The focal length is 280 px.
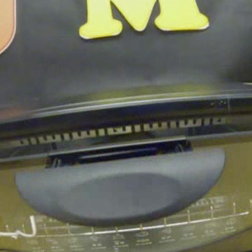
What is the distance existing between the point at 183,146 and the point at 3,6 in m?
0.758

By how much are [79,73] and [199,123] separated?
53.1cm

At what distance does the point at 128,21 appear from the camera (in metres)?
0.676

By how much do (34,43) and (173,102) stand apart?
0.600m

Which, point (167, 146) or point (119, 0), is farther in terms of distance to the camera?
point (119, 0)

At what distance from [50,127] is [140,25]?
23.01 inches

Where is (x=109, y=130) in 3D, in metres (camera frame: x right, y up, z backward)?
(-0.011, -0.003, -0.184)

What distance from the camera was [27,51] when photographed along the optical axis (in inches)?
26.23

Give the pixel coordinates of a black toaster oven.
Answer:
(142, 178)

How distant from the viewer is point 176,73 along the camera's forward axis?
0.671 meters

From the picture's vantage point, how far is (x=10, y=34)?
0.664 m

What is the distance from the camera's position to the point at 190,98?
0.606ft

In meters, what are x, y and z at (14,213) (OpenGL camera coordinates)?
(-0.077, -0.066, -0.169)

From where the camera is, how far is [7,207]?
0.550 ft

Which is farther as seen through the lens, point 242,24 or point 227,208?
point 242,24

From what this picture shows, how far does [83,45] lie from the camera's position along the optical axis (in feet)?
2.208

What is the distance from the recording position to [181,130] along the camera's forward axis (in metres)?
0.189
